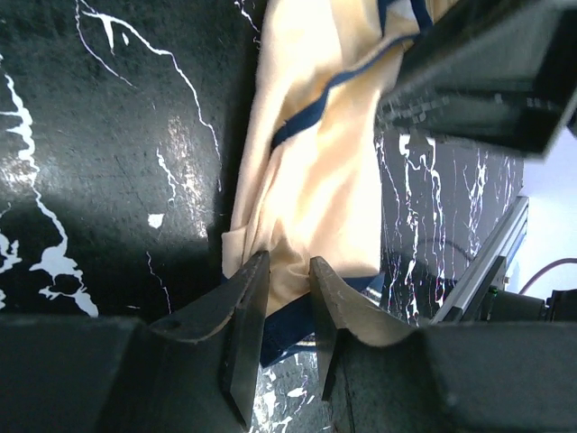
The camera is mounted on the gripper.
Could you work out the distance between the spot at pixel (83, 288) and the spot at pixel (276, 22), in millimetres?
118mm
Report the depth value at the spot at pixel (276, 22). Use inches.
5.4in
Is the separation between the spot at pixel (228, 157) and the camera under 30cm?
Yes
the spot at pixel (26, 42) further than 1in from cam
Yes
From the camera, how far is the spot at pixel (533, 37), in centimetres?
13.2cm
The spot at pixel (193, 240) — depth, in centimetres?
13.0cm
